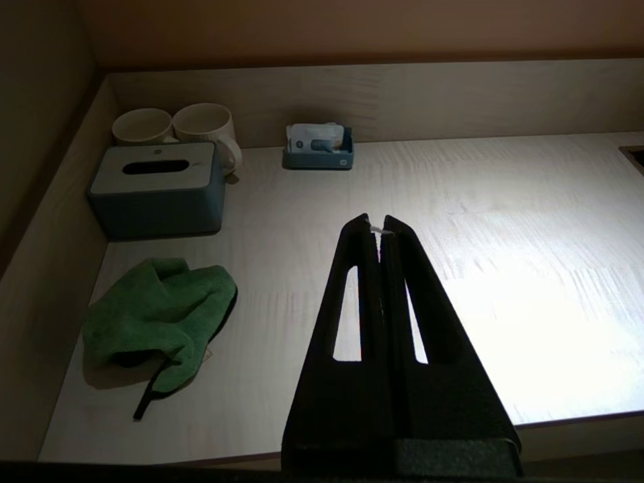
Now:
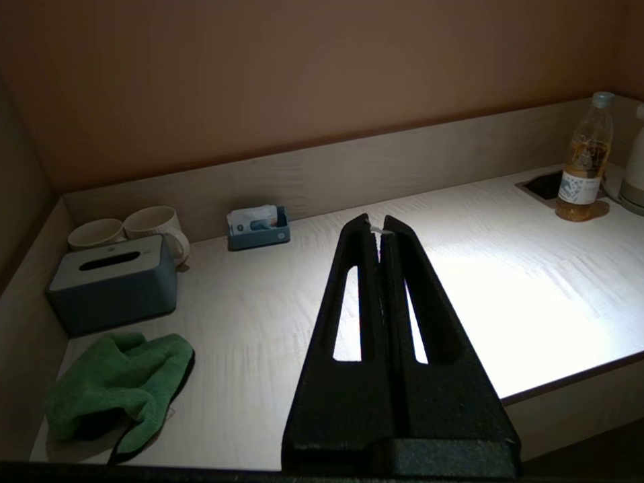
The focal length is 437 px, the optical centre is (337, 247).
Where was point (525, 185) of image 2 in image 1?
[632, 152]
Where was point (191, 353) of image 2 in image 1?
[234, 291]
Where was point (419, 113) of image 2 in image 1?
[536, 40]
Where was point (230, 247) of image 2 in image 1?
[286, 164]
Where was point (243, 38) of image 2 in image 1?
out of view
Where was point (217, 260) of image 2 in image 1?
[269, 177]
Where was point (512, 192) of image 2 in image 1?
[615, 157]
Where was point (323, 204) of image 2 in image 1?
[395, 130]
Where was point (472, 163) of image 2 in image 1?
[577, 113]
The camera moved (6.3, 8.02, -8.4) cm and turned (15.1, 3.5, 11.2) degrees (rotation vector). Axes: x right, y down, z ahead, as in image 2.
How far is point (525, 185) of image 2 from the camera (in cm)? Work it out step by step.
In image 1: (632, 152)
Lens distortion: small
Corrected for the turn = (632, 152) rotated by (-15.1, -3.5, -11.2) degrees = (574, 220)
Disparity in x = 574 − 525 = 49 px
Pixels from centre = 574 − 337 = 237 px
Depth = (focal length × move right − pixels from centre × move ahead) ÷ disparity = (437 × 6.3 − 237 × (-8.4)) ÷ 49 = (2753.1 − (-1990.8)) ÷ 49 = 4743.9 ÷ 49 = 96.8 cm
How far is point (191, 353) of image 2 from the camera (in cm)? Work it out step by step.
In image 1: (234, 291)
Lens distortion: small
Corrected for the turn = (234, 291) rotated by (-15.1, -3.5, -11.2) degrees = (220, 439)
Disparity in y = 439 − 353 = 86 px
Pixels from centre = 439 − 247 = 192 px
Depth = (focal length × move down − pixels from centre × move ahead) ÷ disparity = (437 × 8.02 − 192 × (-8.4)) ÷ 86 = (3504.74 − (-1612.8)) ÷ 86 = 5117.54 ÷ 86 = 59.5 cm
